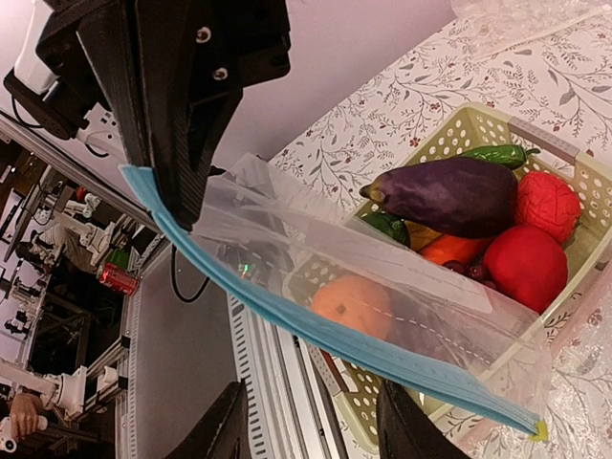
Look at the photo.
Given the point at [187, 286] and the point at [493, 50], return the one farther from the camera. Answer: The point at [187, 286].
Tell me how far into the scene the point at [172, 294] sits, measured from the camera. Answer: Around 0.666 m.
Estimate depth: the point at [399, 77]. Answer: Around 0.547 m.
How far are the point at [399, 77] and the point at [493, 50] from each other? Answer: Around 0.186 m.
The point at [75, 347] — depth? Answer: Around 2.607 m.
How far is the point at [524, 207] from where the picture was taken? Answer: Around 0.244 m.
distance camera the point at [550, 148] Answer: Around 0.229 m.
